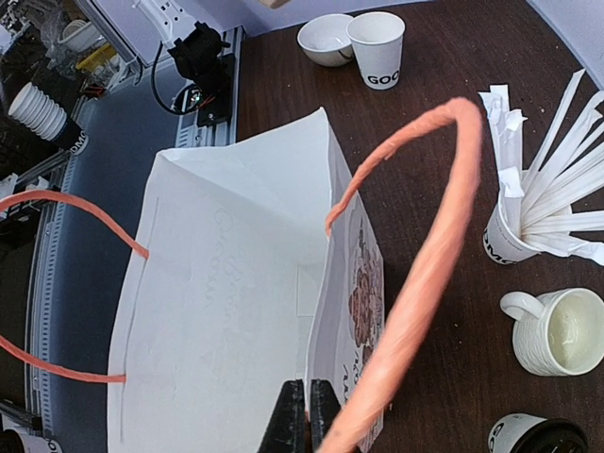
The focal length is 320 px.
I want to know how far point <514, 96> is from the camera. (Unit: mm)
431mm.
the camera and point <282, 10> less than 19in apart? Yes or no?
No.
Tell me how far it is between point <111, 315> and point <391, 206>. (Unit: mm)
482mm.
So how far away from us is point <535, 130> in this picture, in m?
0.403m.
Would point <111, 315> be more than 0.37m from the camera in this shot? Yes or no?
Yes.
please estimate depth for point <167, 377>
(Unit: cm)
16.0cm.
